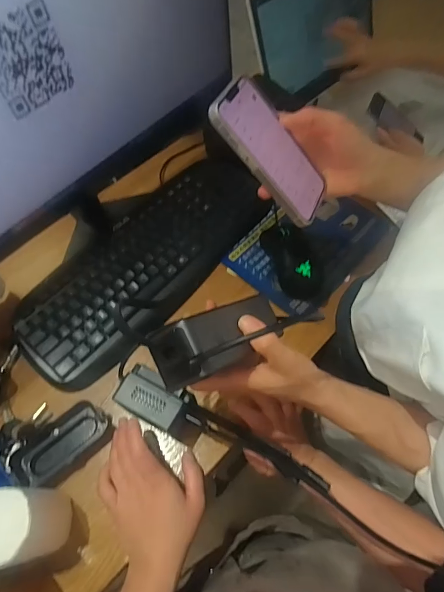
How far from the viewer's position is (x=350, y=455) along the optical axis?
555mm

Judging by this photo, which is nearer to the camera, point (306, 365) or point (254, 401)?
point (306, 365)

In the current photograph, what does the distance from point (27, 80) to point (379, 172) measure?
1.231 feet

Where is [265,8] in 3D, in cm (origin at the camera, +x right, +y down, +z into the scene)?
(7.6, -50.4, 64.7)

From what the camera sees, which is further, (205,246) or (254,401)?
(205,246)

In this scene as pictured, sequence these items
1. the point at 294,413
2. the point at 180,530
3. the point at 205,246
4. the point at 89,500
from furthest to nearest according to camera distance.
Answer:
the point at 205,246 > the point at 294,413 > the point at 89,500 > the point at 180,530

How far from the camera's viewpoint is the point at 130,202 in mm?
575

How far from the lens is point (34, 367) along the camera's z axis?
18.82 inches

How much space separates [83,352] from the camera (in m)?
0.476

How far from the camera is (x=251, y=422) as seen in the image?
45.2 centimetres

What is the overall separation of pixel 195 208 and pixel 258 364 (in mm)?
311

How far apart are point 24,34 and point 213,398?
0.433 meters

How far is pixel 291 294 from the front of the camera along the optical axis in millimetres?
524

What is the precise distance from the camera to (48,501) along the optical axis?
0.413 metres

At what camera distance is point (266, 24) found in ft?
2.174

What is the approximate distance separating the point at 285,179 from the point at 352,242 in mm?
237

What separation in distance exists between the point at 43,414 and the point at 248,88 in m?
0.437

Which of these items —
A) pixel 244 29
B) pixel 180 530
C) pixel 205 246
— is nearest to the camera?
pixel 180 530

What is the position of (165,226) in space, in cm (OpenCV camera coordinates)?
(-8.5, -10.4, 55.3)

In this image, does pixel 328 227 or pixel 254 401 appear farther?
pixel 328 227

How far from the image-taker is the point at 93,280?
1.690 ft

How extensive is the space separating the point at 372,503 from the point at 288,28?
799 mm

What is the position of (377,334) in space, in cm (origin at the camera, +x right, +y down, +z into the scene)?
(15.7, 3.9, 37.4)
